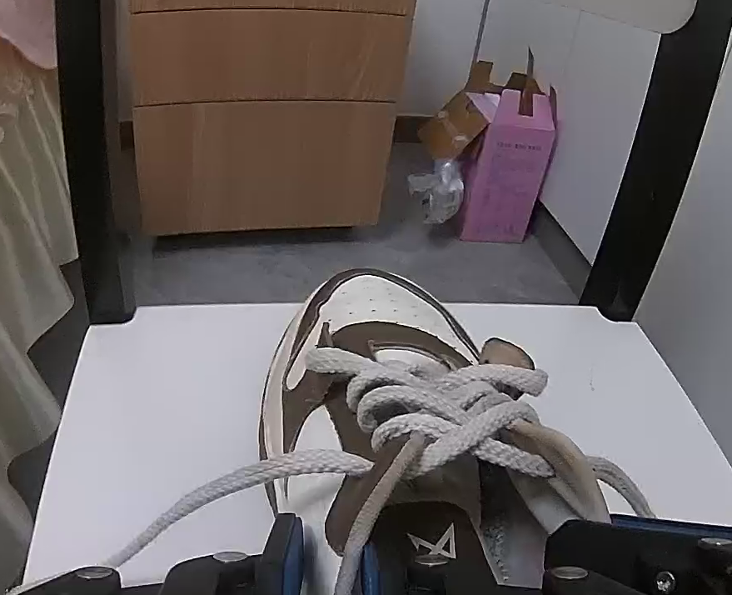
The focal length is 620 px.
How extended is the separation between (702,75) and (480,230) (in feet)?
2.842

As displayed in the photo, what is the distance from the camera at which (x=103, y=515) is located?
23.2 centimetres

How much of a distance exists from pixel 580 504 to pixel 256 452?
0.162 metres

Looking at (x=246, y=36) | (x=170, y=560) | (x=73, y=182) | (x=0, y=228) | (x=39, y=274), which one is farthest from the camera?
(x=246, y=36)

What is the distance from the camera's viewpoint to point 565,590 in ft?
0.269

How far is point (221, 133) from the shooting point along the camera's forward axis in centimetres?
90.7

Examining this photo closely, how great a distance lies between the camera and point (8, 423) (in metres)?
0.473

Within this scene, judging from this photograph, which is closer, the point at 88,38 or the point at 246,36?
the point at 88,38

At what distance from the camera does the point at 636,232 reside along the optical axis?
1.198 ft

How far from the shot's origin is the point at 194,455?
264 millimetres

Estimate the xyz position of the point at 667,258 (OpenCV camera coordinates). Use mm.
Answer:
(442, -68, 843)

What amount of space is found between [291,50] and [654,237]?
2.118ft

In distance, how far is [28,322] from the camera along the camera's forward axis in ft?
1.968

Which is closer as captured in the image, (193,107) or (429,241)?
(193,107)

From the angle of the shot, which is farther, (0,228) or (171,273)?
(171,273)

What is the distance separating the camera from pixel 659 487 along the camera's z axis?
0.282m

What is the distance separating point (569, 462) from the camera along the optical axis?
0.149 meters

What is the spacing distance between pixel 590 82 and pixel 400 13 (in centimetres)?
35.7

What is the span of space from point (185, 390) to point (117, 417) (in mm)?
36

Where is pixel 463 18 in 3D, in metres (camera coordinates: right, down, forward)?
(0.226, -0.641, 1.317)

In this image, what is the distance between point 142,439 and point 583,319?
0.273m

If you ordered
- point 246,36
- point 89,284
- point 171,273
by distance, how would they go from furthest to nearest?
1. point 171,273
2. point 246,36
3. point 89,284

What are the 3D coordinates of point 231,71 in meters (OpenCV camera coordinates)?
(-0.188, -0.330, 0.845)
